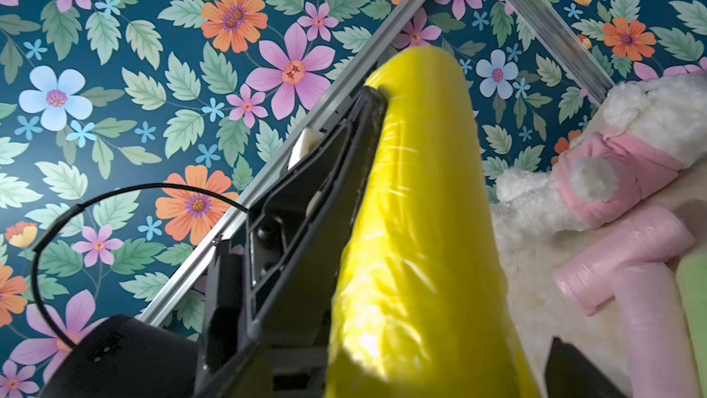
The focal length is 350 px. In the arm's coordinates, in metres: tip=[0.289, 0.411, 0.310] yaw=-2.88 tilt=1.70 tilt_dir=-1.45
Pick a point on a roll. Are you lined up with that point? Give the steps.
Roll: at (422, 264)
Going straight down, the gripper lands at: (400, 363)
Offset right in the image ~ 0.026 m
Offset up in the image ~ -0.004 m
Image right, in the arm's axes = (cos(yaw), sin(yaw)) = (cos(-2.88), sin(-2.88)) = (-0.966, -0.259)
Image up, in the arm's axes = (-sin(yaw), cos(yaw)) = (0.259, -0.966)
Move = offset right * image right + offset up * image up = 0.026 * (-0.966, -0.259) + (-0.004) * (0.259, -0.966) = (-0.026, -0.003) m
Target = tip + move = (0.289, 0.411) + (-0.026, -0.003) = (0.263, 0.408) m
Distance to move = sqrt((-0.026)**2 + (-0.003)**2) = 0.026 m
Lined up (within 0.02 m)? 0.026 >= 0.02, so no
